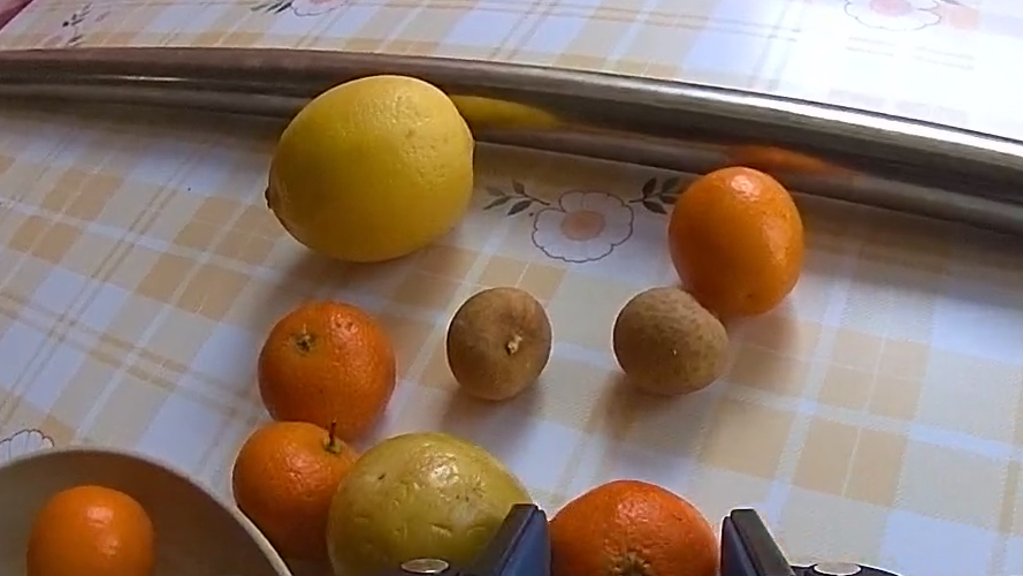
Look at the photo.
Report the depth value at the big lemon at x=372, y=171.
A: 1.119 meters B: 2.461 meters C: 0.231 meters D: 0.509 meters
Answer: C
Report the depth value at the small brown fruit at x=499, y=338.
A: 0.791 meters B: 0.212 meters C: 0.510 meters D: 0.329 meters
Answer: B
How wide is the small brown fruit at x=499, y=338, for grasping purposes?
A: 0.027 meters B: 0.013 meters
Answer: A
